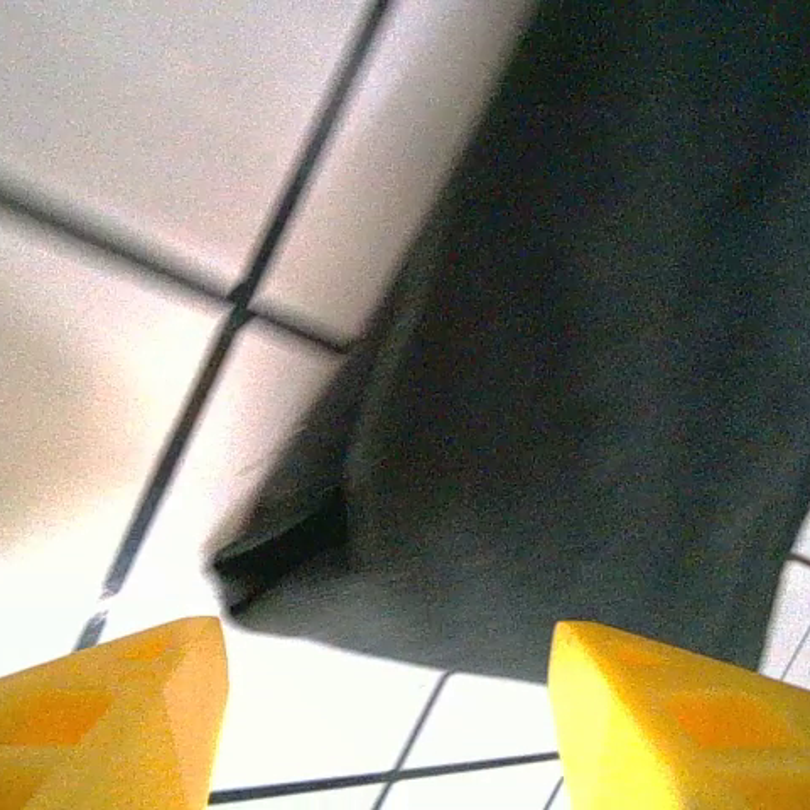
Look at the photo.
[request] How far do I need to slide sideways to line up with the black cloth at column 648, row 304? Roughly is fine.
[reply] 0.07 m right
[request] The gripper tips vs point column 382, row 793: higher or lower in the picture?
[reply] higher
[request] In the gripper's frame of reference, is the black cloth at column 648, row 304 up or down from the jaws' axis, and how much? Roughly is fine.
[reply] 0.02 m up
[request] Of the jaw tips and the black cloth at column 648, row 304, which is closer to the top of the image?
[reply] the black cloth at column 648, row 304
